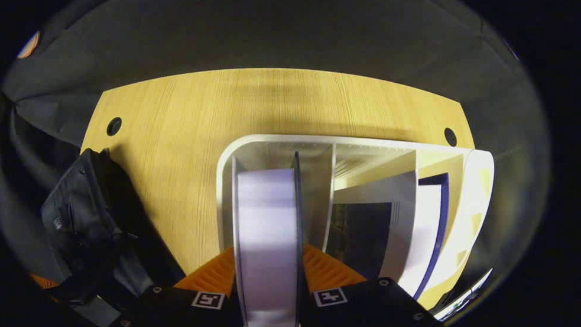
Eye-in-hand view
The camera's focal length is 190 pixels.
Question: Need depth of the pale-edged book @ x=267, y=240 from the camera. Report lengths in cm.
Answer: Approx. 10.5 centimeters

Question: Tell me the distance from the camera to the point at x=281, y=41. Report lengths in cm.
Answer: Approx. 26.5 centimeters

Question: Of the point at x=136, y=236 and the point at x=191, y=205, is the latter farther from the camera?
Answer: Yes

Question: Range to the point at x=206, y=40, in cm?
Answer: Approx. 23.9 centimeters

